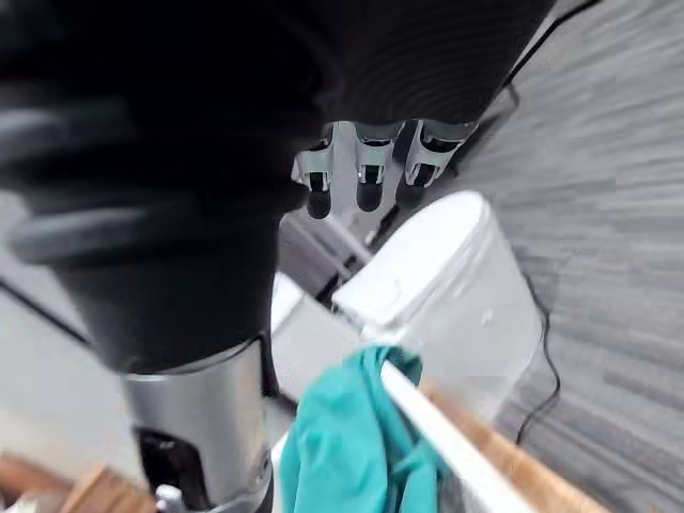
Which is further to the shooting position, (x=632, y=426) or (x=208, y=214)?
(x=632, y=426)

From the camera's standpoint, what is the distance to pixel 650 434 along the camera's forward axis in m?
0.621

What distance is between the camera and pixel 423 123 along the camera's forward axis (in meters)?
0.114

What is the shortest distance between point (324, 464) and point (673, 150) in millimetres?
1508

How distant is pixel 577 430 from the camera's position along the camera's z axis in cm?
72.6

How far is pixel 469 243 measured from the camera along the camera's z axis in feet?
2.400

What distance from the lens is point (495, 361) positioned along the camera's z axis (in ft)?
2.575

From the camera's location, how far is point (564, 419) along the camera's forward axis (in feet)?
2.503

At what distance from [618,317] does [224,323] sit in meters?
1.079

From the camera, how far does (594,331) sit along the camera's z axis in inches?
33.59

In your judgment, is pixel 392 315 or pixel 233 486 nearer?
pixel 233 486

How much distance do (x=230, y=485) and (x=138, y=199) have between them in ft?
0.405

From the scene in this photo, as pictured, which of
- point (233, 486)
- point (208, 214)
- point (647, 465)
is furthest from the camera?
point (647, 465)

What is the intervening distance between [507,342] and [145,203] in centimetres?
90.9

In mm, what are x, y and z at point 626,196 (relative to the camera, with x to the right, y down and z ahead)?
(999, -250, 1096)

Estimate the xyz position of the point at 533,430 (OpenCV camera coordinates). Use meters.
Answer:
(0.492, 0.396, 0.795)

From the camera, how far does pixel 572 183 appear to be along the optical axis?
1.389 metres

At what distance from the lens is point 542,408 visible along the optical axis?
0.814m

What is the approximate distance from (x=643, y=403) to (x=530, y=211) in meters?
1.020

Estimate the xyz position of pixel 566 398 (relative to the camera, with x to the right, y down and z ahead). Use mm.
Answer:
(572, 316, 792)

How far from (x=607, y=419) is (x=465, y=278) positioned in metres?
0.424

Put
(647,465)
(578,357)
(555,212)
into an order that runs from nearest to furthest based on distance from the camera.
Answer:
1. (647,465)
2. (578,357)
3. (555,212)
